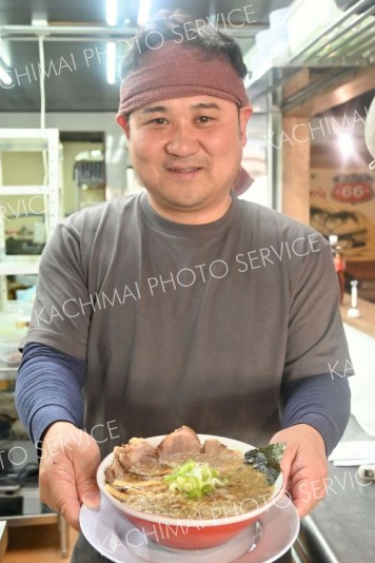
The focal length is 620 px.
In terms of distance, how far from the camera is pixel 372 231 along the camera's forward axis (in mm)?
5561

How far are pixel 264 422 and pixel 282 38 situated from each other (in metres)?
1.68

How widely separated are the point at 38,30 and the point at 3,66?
1.60 meters

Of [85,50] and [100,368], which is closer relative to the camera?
[100,368]

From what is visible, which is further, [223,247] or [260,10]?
[260,10]

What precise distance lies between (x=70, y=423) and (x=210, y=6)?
84.7 inches

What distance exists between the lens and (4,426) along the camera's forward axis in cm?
322

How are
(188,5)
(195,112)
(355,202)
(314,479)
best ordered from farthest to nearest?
(355,202), (188,5), (195,112), (314,479)

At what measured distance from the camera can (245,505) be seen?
916mm

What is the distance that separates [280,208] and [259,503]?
99.1 inches

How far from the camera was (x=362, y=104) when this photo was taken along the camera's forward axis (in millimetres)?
4965

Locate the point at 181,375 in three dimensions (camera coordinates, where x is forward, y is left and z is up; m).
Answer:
(1.25, 0.01, -0.19)

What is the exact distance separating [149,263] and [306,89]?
5.70 ft

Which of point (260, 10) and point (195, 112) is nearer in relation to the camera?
point (195, 112)

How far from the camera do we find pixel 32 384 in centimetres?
113

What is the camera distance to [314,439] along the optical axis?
108 centimetres

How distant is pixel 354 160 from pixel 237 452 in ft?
16.2

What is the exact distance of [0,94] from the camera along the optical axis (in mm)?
5202

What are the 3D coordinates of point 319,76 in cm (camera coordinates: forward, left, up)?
(255, -54, 84)

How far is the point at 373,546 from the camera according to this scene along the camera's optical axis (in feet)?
3.90

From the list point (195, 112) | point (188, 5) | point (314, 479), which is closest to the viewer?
point (314, 479)

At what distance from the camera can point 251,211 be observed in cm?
139

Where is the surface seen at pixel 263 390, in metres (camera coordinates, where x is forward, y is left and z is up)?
(1.26, -0.16, -0.22)
